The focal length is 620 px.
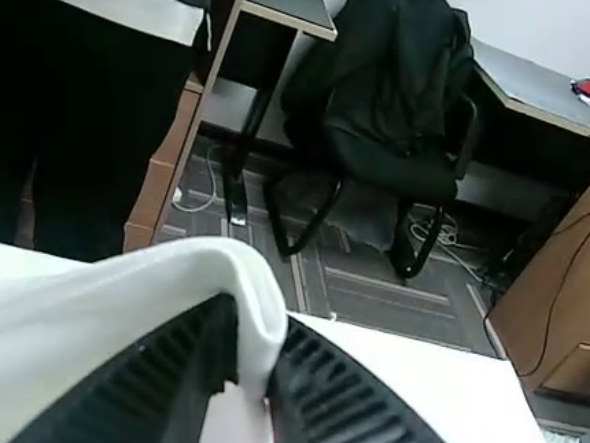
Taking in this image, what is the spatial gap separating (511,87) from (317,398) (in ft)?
6.615

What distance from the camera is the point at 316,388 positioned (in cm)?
10.6

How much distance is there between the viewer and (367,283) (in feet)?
6.444

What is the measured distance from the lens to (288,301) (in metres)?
1.753

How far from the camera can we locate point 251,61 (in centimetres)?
190.7

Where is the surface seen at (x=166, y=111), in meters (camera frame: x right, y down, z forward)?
(-0.187, -0.160, 0.898)

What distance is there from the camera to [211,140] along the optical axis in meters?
2.261

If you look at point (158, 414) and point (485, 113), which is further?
point (485, 113)

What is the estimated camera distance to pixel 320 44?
2.004m

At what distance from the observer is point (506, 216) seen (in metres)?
2.487

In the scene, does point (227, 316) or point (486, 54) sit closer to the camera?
point (227, 316)

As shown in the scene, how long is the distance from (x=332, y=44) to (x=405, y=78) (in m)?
0.257

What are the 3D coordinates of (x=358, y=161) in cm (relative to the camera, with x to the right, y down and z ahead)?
(19.4, -18.4, 188.8)

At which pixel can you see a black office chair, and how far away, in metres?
[387, 155], 1.954 metres

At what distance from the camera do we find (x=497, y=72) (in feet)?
6.677

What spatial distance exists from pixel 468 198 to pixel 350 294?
0.816m

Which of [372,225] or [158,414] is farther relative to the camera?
[372,225]

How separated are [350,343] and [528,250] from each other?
5.872ft
